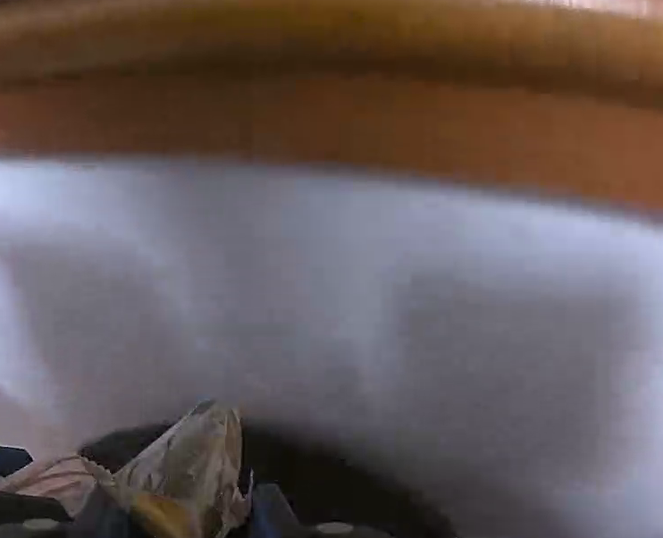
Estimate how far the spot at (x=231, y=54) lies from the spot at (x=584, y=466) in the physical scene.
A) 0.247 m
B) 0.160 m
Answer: A) 0.247 m
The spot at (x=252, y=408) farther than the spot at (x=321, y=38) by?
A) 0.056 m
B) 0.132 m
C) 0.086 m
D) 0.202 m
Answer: D) 0.202 m
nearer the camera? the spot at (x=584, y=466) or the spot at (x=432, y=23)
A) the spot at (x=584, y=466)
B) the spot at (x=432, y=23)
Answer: B) the spot at (x=432, y=23)
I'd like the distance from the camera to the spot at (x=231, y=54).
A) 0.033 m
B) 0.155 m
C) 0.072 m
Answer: B) 0.155 m
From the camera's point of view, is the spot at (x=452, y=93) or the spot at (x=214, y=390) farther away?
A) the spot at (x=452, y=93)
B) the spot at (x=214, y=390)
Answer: B) the spot at (x=214, y=390)
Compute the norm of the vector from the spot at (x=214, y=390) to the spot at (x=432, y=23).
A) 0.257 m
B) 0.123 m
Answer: A) 0.257 m
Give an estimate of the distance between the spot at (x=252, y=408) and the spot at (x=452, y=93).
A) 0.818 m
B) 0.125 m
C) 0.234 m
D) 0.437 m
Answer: C) 0.234 m
